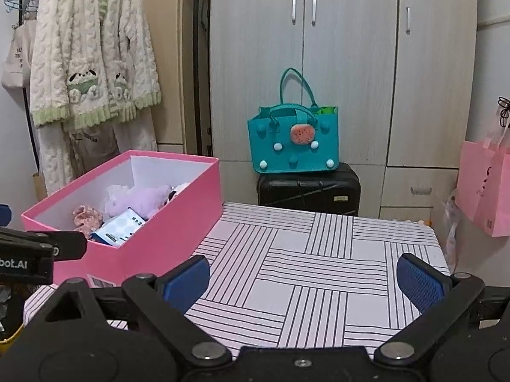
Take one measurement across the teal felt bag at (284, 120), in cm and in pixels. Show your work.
Actual size: about 29.4 cm
Opposite edges: (248, 121), (337, 119)
Apparent size = sqrt((337 - 248)^2 + (121 - 119)^2) = 89 px
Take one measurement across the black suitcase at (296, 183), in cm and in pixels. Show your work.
Actual size: about 35.0 cm
Opposite edges: (258, 180), (360, 190)
Apparent size = sqrt((360 - 258)^2 + (190 - 180)^2) = 102 px
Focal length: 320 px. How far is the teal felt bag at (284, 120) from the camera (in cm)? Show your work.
Distance from the camera = focal length * actual size / apparent size = 320 * 29.4 / 89 = 105.7 cm
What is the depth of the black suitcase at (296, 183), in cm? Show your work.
Distance from the camera = focal length * actual size / apparent size = 320 * 35.0 / 102 = 109.8 cm
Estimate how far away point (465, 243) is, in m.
1.185
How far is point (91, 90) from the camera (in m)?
0.864
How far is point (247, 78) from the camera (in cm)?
113.5
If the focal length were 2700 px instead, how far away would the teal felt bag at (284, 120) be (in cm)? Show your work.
Distance from the camera = focal length * actual size / apparent size = 2700 * 29.4 / 89 = 891.9 cm
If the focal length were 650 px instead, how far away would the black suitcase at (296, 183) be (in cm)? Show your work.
Distance from the camera = focal length * actual size / apparent size = 650 * 35.0 / 102 = 223.0 cm
